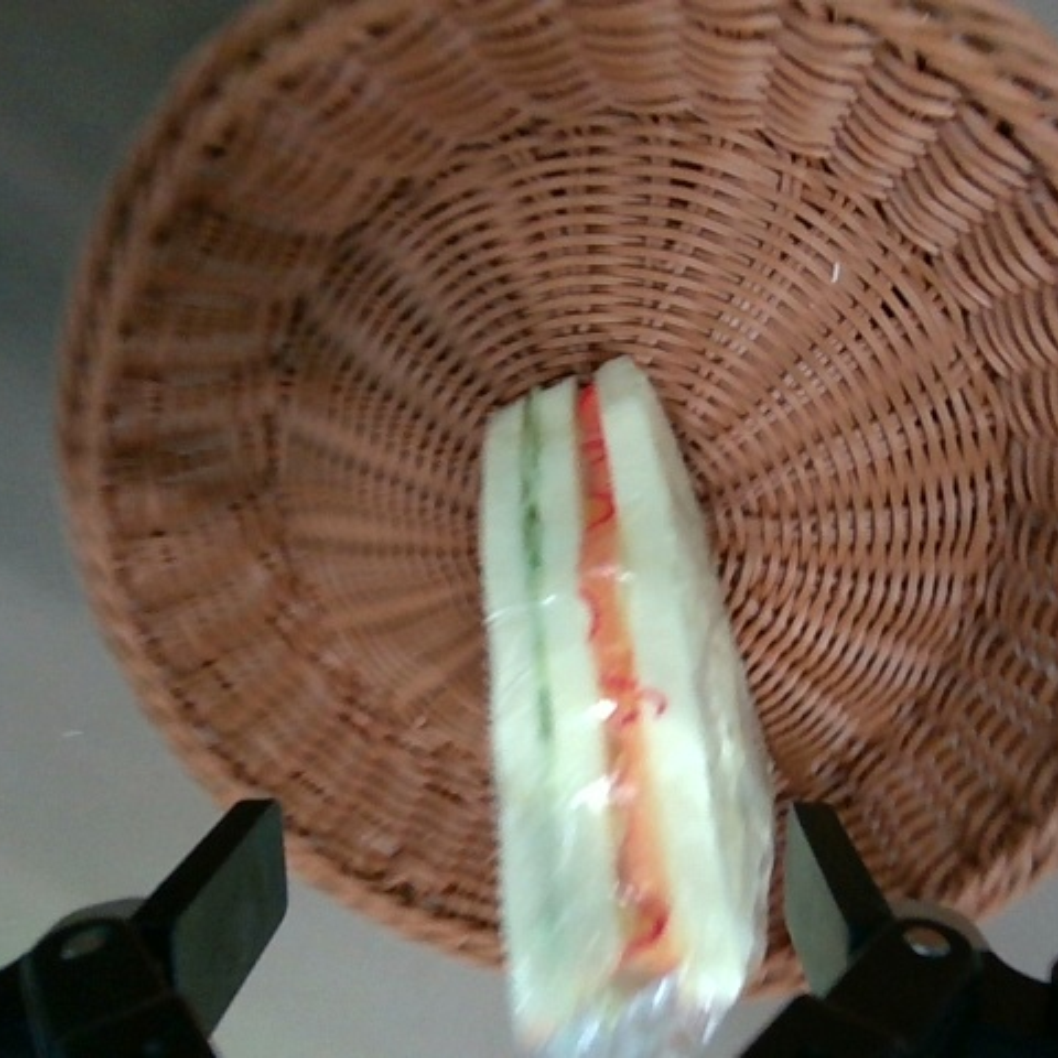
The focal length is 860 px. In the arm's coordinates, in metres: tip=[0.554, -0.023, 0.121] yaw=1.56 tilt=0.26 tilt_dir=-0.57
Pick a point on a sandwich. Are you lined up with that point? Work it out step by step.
Sandwich: at (613, 704)
Where the gripper would land: (566, 734)
Offset right in the image ~ 0.011 m
Offset up in the image ~ 0.006 m
Image right, in the arm's axes = (cos(yaw), sin(yaw)) = (cos(1.56), sin(1.56)) = (0.011, 1.000)
Image up, in the arm's axes = (-sin(yaw), cos(yaw)) = (-1.000, 0.011)
Move = offset right * image right + offset up * image up = 0.011 * (0.011, 1.000) + 0.006 * (-1.000, 0.011) = (-0.006, 0.011) m
Target = tip + move = (0.554, -0.023) + (-0.006, 0.011) = (0.548, -0.012) m
Length of the move = sqrt((-0.006)**2 + 0.011**2) = 0.013 m
Lined up (within 0.02 m)? 0.013 < 0.02, so yes
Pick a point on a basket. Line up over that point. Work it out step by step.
Basket: at (931, 419)
Where the gripper would land: (566, 734)
Offset right in the image ~ 0.086 m
Offset up in the image ~ 0.053 m
Image right, in the arm's axes = (cos(yaw), sin(yaw)) = (cos(1.56), sin(1.56)) = (0.011, 1.000)
Image up, in the arm's axes = (-sin(yaw), cos(yaw)) = (-1.000, 0.011)
Move = offset right * image right + offset up * image up = 0.086 * (0.011, 1.000) + 0.053 * (-1.000, 0.011) = (-0.052, 0.087) m
Target = tip + move = (0.554, -0.023) + (-0.052, 0.087) = (0.502, 0.064) m
Length of the move = sqrt((-0.052)**2 + 0.087**2) = 0.101 m
Lined up to begin with (within 0.02 m)? 0.101 >= 0.02, so no
